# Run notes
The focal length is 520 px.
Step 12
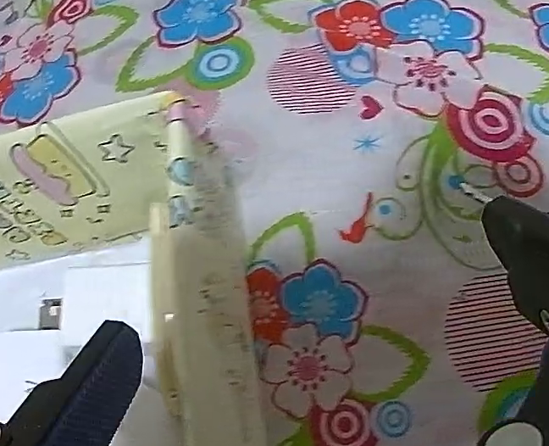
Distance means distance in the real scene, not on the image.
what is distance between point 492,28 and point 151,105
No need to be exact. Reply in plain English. Best guess: 10 inches.
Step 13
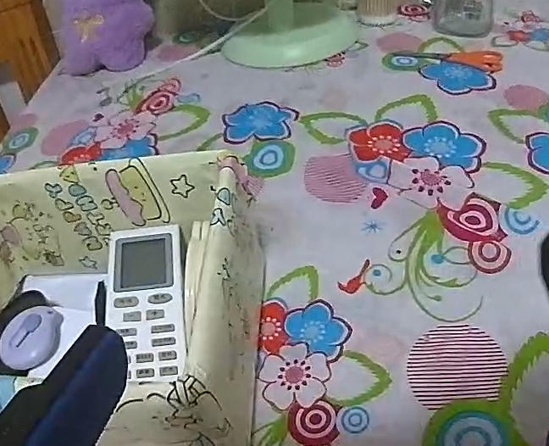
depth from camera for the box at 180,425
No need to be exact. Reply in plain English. Somewhere near 8 inches.
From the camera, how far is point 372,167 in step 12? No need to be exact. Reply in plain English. That's 11 inches.
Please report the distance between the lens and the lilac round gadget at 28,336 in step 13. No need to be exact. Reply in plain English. Its depth is about 11 inches.
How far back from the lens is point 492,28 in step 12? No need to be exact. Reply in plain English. It's 13 inches away.
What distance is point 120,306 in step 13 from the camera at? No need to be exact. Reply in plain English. About 11 inches from the camera.
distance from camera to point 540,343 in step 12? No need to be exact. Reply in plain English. 8 inches from the camera.
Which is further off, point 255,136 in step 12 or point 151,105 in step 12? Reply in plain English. That's point 255,136 in step 12.
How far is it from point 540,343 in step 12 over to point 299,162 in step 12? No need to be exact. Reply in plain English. It's about 6 inches.
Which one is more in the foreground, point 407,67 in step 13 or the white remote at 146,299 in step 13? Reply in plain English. The white remote at 146,299 in step 13, it seems.
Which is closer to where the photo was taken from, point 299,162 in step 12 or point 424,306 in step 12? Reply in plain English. Point 424,306 in step 12 is in front.
